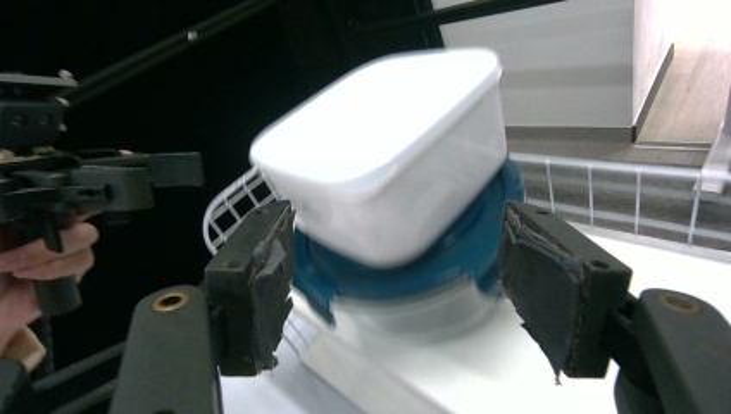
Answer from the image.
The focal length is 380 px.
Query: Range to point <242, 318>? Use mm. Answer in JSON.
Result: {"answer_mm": 71}
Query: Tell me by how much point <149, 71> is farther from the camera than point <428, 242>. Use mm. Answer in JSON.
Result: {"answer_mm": 822}
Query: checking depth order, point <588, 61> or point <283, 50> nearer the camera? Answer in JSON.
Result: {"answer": "point <283, 50>"}
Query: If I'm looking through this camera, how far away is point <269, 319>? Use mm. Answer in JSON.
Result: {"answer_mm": 80}
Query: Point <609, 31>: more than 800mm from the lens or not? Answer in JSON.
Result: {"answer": true}
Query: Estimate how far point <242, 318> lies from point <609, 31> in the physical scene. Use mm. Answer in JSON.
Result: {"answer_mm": 1744}
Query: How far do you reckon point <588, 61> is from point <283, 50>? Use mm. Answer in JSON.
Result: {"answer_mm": 1193}
